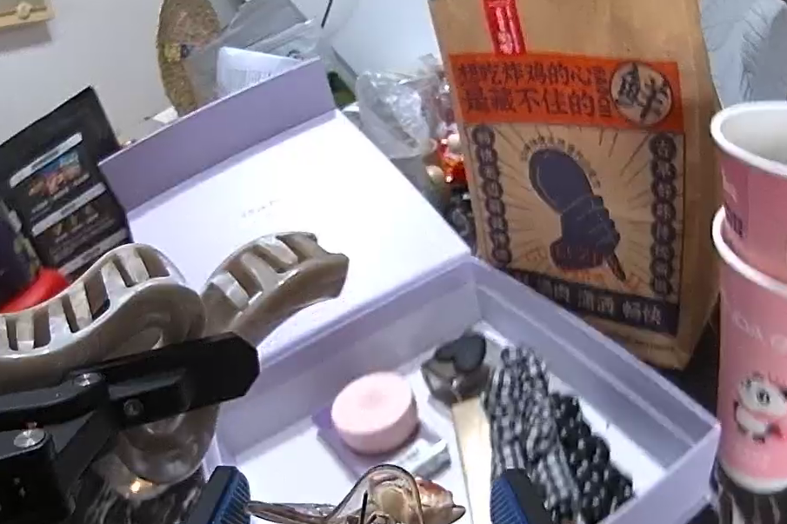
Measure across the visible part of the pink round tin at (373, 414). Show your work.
Actual size ≈ 4.9 cm
Opposite edges: (333, 427), (416, 402)
Apparent size = sqrt((416 - 333)^2 + (427 - 402)^2) = 87 px
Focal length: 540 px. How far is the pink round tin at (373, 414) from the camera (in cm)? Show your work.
Distance from the camera = focal length * actual size / apparent size = 540 * 4.9 / 87 = 30.4 cm
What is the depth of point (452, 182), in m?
0.574
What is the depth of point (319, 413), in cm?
35.1
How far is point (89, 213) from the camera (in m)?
0.434
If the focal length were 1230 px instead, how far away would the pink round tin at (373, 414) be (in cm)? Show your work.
Distance from the camera = focal length * actual size / apparent size = 1230 * 4.9 / 87 = 69.3 cm
